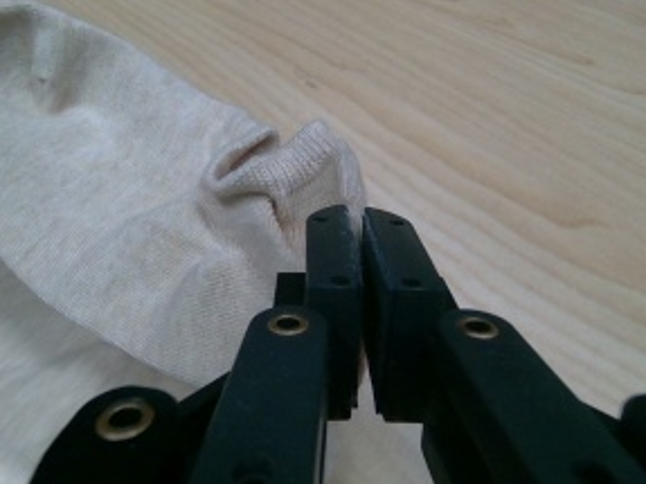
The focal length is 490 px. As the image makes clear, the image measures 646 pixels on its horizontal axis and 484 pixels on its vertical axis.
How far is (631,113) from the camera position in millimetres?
229

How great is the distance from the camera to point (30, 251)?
12.8 centimetres

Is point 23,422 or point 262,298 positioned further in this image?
point 23,422

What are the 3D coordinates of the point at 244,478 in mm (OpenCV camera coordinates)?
(-8, 23, 48)

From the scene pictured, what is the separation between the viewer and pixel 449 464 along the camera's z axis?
69 millimetres

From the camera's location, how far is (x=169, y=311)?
115 millimetres

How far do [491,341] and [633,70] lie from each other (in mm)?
247

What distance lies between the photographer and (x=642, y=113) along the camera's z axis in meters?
0.230

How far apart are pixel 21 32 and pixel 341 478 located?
6.65 inches

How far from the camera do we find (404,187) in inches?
7.79

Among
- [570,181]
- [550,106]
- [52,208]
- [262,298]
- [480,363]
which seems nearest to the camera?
[480,363]

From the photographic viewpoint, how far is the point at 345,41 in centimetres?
25.3

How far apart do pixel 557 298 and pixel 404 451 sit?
7.7 centimetres

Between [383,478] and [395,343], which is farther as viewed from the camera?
[383,478]

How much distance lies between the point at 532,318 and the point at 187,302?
0.116m

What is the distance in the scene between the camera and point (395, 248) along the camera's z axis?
8.8cm

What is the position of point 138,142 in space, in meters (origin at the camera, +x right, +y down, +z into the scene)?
(-0.061, -0.033, 0.159)

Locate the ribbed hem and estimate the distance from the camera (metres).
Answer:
(289, 165), 0.136 metres
